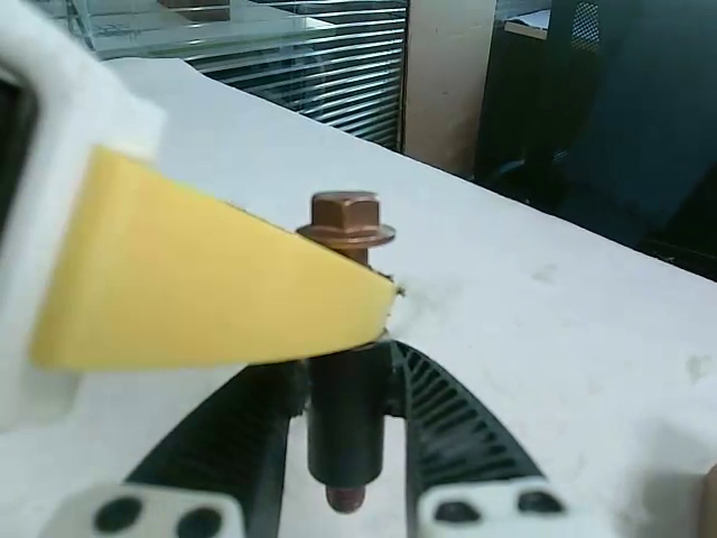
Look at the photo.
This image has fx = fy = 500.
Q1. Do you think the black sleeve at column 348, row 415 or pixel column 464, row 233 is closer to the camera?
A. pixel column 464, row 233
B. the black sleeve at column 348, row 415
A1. B

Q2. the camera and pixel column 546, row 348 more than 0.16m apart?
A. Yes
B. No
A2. A

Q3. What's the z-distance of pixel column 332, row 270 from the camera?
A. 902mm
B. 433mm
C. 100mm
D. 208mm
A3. C

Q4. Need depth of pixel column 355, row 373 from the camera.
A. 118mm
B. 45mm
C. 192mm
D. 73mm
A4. A

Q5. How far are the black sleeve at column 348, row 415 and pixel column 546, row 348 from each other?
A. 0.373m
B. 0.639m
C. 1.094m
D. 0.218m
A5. D

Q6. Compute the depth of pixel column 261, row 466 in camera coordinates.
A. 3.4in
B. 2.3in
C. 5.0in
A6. A

